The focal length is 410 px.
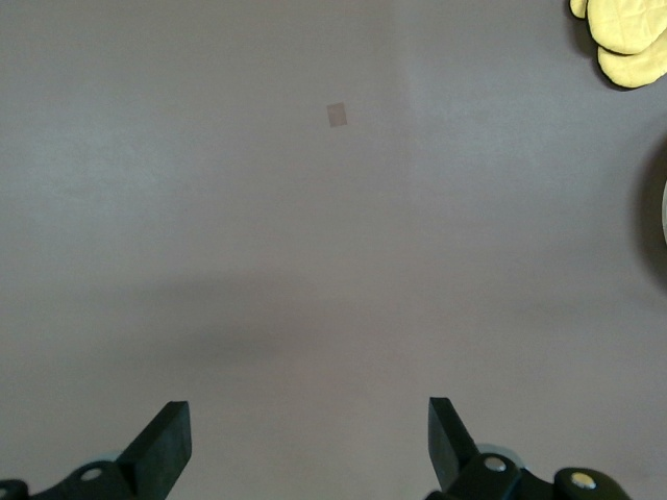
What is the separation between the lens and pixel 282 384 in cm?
61.2

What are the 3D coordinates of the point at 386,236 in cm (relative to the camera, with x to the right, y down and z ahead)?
(7.0, -2.5, 57.4)

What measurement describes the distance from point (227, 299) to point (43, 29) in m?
0.446

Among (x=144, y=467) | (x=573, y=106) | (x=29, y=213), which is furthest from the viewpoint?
(x=29, y=213)

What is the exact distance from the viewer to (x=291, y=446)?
626mm

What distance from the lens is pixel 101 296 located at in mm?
600

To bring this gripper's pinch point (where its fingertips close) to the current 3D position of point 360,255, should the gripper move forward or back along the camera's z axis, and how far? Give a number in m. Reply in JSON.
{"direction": "forward", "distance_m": 0.414}

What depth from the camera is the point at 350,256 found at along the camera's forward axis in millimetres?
579

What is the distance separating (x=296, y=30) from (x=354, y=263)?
32.5cm

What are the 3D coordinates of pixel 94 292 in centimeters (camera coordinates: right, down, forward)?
(-36.3, 5.6, 60.0)

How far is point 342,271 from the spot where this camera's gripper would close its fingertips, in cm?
42.0

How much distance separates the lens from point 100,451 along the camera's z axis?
0.637 metres

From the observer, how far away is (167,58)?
0.548 m

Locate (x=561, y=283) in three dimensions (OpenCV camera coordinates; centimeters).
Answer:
(32.3, 4.2, 57.8)

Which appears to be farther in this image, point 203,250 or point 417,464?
point 417,464

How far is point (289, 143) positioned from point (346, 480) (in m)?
0.523

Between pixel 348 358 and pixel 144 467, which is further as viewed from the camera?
pixel 348 358

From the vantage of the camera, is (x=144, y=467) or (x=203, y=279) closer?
(x=144, y=467)

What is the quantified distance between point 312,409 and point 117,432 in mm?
312

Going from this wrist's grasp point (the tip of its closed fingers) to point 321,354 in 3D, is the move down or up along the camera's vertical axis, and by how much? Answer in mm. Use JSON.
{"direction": "down", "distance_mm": 87}

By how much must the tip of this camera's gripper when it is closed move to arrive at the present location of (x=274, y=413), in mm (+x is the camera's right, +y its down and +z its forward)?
(-85, 182, 455)

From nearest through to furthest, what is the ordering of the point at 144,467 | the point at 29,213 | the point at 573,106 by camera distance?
1. the point at 144,467
2. the point at 573,106
3. the point at 29,213

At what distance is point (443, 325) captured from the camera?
59.1 cm

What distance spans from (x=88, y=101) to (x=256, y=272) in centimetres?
33.5

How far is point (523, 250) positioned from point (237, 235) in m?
0.410

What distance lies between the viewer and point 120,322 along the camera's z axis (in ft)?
1.985

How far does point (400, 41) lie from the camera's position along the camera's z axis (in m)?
0.536
